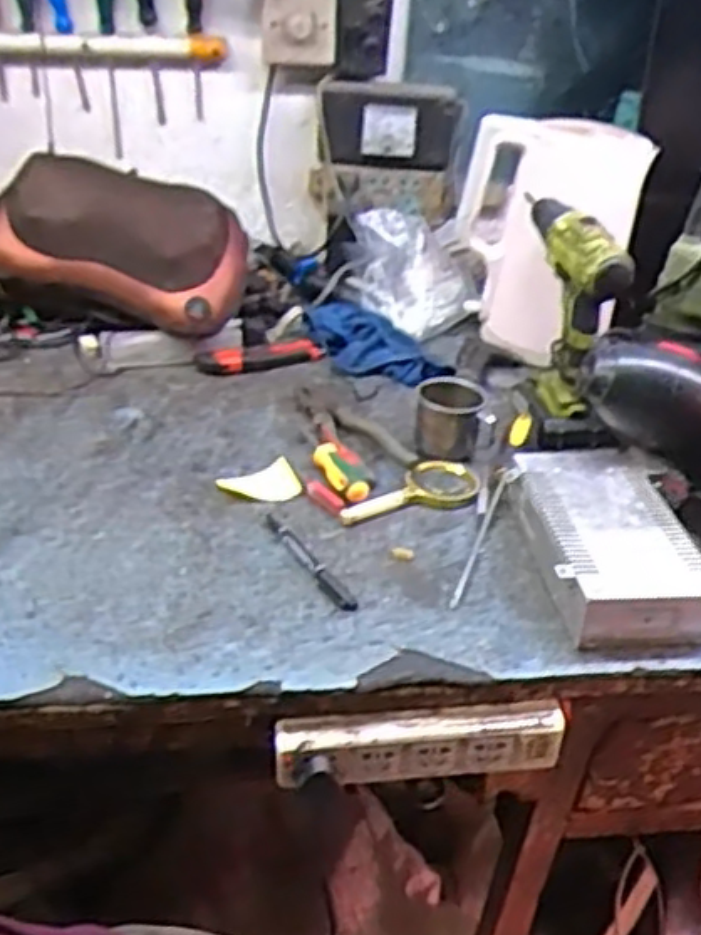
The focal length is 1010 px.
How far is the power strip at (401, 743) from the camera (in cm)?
74.9
